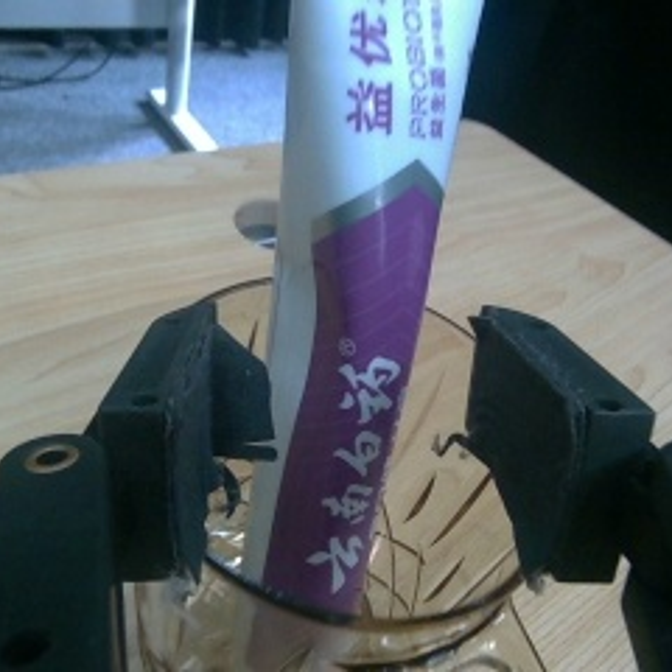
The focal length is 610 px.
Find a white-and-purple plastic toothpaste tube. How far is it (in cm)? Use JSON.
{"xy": [379, 49], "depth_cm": 7.8}
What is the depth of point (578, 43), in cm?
123.7
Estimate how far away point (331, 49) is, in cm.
7.8
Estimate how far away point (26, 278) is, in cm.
26.5
